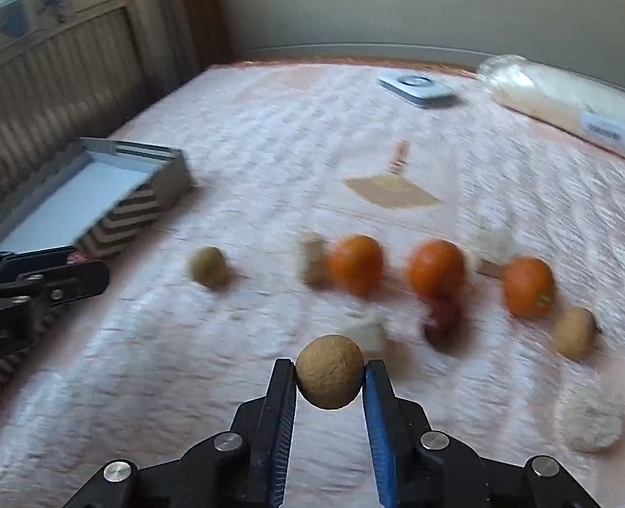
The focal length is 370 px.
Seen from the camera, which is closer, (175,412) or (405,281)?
(175,412)

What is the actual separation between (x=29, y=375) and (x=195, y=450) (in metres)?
0.209

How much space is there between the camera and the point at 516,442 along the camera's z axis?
130mm

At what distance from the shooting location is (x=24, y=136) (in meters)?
0.422

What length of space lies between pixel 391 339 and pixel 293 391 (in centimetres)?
9.1

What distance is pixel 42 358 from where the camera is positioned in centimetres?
19.6

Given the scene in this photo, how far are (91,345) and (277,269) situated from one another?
13.3 cm

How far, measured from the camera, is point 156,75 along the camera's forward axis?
2.147 ft

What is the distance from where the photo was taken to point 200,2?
649 mm

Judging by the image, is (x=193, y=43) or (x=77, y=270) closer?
(x=77, y=270)

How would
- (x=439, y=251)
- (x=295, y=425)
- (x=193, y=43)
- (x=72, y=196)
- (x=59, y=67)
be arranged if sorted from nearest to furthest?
(x=295, y=425), (x=439, y=251), (x=72, y=196), (x=59, y=67), (x=193, y=43)

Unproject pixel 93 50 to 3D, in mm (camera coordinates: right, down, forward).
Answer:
(-392, -372, 496)

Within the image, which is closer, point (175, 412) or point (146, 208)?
point (175, 412)

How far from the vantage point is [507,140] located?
1.037ft

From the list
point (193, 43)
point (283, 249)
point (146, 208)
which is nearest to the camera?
point (283, 249)

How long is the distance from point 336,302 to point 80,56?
629mm

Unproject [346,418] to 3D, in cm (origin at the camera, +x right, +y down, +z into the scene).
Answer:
(1.5, 7.4, 15.4)

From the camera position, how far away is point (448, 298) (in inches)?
7.04

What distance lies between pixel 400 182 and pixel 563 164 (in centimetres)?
17.2

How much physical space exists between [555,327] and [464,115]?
0.923 feet

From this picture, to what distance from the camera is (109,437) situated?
15.5cm

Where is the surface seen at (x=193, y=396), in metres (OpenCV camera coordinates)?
(-0.062, 0.072, 0.171)

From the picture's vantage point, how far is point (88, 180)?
36.2 centimetres
